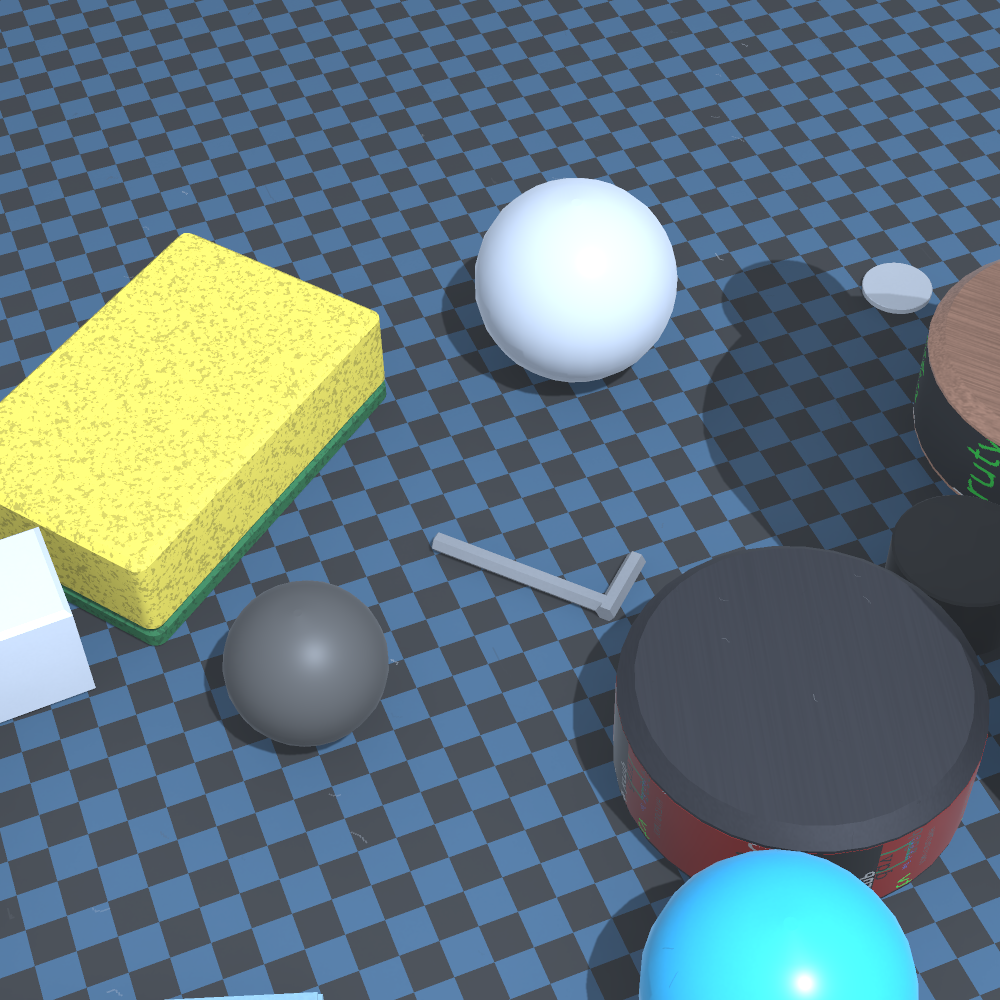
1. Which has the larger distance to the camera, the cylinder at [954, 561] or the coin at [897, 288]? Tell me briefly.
That's the coin.
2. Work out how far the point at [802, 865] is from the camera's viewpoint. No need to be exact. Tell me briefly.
38cm, roughly.
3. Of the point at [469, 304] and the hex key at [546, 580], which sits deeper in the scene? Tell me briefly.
I think the point at [469, 304].
